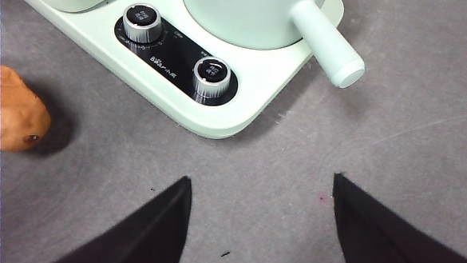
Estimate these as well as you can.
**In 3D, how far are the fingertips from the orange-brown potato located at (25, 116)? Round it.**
25 centimeters.

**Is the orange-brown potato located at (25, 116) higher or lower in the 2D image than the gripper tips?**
Higher.

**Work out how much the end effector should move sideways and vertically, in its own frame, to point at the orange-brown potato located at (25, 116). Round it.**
Left by 19 centimeters; down by 4 centimeters.

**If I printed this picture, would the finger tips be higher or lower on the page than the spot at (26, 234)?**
Higher.

